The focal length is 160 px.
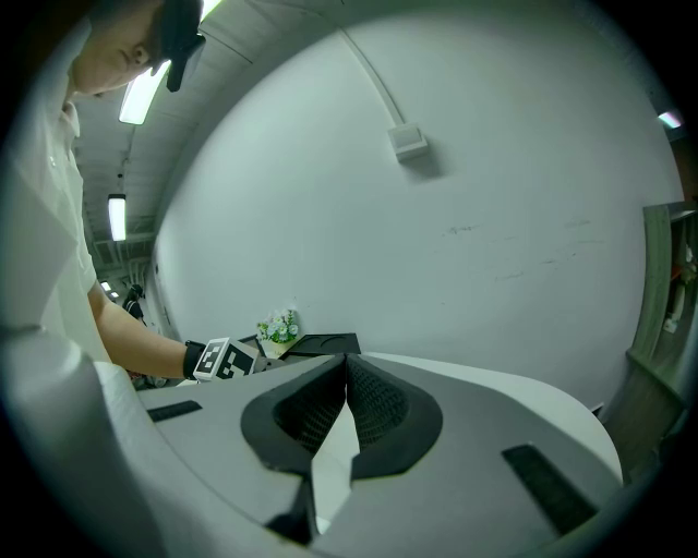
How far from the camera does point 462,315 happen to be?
1.329 feet

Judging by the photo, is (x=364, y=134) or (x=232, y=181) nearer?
(x=364, y=134)

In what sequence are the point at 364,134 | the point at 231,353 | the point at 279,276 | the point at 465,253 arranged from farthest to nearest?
the point at 279,276 > the point at 364,134 > the point at 465,253 > the point at 231,353

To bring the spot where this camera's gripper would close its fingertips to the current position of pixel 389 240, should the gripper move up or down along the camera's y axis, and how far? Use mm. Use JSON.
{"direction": "up", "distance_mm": 154}

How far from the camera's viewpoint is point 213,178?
0.735 metres

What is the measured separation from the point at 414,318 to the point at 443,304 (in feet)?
0.300

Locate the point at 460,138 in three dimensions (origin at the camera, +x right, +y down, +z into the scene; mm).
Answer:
(306, -377, 320)

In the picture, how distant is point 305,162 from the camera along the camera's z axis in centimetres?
50.1

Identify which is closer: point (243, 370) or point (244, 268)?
point (243, 370)

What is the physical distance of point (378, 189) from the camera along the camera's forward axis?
0.433 meters

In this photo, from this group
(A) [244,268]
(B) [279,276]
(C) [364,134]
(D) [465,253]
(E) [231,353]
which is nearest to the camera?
(E) [231,353]

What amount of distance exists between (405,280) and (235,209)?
32.35 inches

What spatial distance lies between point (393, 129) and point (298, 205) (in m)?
0.381

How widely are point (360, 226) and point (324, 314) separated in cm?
32.6

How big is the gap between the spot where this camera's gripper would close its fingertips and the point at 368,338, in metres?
0.455

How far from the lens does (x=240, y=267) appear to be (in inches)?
28.50

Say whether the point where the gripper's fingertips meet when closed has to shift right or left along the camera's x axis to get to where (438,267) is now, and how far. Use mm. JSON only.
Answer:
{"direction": "right", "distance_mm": 250}

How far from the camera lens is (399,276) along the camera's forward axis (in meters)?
0.456

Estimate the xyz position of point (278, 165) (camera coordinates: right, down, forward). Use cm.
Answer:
(-27.4, -43.5, 54.5)

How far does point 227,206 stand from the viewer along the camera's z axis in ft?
2.306

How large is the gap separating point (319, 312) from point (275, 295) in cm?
21.9

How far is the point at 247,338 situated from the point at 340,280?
455 millimetres

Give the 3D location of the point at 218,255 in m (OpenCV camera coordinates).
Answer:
(-0.741, -0.119, 0.794)

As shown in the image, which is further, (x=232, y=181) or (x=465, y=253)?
(x=232, y=181)

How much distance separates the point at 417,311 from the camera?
45.3 cm

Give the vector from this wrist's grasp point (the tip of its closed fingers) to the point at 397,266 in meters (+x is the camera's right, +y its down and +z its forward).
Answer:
(0.144, -0.081, 0.347)

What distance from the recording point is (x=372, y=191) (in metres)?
0.440
